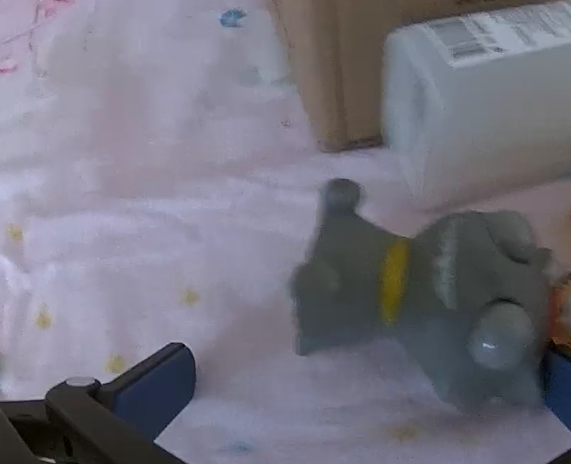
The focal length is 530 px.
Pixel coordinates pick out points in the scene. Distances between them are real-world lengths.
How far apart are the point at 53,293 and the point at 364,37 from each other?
139 millimetres

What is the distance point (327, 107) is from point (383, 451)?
116mm

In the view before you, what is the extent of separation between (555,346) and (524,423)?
26mm

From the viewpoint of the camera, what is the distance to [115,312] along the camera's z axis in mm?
170

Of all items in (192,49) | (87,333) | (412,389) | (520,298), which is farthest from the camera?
(192,49)

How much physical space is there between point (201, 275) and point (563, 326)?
0.381ft

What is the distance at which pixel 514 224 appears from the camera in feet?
0.42

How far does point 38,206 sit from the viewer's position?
201 mm

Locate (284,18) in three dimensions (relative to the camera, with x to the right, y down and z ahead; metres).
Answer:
(-0.002, -0.083, 0.195)

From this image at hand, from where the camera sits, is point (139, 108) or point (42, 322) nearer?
point (42, 322)

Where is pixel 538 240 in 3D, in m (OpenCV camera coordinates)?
(0.086, 0.003, 0.165)

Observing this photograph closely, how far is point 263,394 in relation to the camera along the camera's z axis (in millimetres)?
149

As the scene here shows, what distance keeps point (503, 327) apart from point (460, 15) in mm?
106

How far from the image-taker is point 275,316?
0.16 metres

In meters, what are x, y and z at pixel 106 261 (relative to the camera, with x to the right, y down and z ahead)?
(-0.065, 0.011, 0.182)

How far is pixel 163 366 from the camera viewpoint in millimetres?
128

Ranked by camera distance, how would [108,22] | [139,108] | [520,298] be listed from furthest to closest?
[108,22] → [139,108] → [520,298]

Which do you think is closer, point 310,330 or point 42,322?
point 310,330

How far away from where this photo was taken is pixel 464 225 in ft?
0.42

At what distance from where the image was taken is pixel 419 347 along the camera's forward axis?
124mm

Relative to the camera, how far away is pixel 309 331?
0.14 metres

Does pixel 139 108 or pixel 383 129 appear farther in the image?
pixel 139 108

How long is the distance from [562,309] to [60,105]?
23.6cm
